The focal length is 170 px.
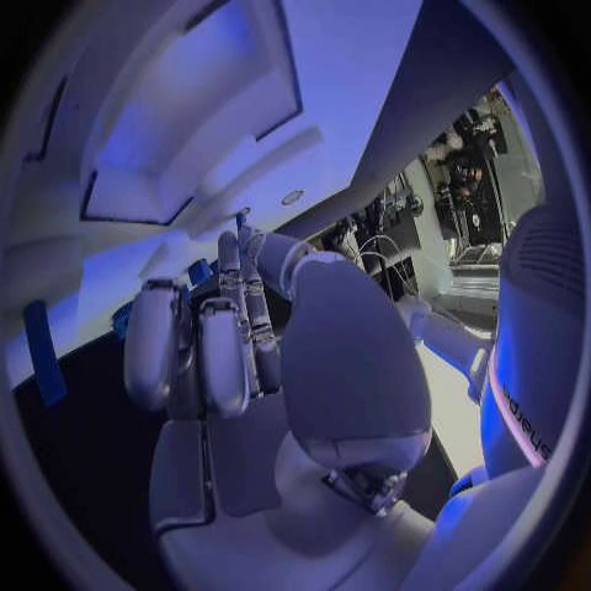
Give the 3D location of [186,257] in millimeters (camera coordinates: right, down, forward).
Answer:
(-104, -29, 142)

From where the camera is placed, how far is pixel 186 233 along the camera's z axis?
0.108m

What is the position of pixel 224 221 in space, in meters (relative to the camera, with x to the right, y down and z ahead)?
(-0.056, -0.049, 0.125)

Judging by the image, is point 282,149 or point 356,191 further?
point 356,191

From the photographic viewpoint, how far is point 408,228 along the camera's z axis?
118.6 cm

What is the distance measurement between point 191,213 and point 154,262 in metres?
0.058

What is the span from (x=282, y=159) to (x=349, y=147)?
0.227 ft

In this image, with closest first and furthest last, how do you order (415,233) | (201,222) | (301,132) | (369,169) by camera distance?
(301,132)
(201,222)
(369,169)
(415,233)

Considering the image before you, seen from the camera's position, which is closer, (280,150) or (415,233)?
(280,150)

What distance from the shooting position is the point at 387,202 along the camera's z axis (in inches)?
47.13

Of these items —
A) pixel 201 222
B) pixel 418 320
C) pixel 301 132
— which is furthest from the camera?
pixel 418 320

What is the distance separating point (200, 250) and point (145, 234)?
0.072 metres

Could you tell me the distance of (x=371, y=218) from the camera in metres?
0.631

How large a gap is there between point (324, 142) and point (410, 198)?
1.547 m

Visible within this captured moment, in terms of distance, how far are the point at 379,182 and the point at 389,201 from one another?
3.911ft

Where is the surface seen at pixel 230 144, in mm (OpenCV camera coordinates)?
(-21, -42, 46)

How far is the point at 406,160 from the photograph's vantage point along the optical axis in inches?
8.48

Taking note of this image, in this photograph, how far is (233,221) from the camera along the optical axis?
0.134 metres

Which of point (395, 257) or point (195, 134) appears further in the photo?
point (395, 257)

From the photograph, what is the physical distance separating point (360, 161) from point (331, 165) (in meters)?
0.049

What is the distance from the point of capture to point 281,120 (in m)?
0.045

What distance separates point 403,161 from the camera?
21.6cm

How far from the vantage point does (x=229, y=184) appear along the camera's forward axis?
3.46 inches
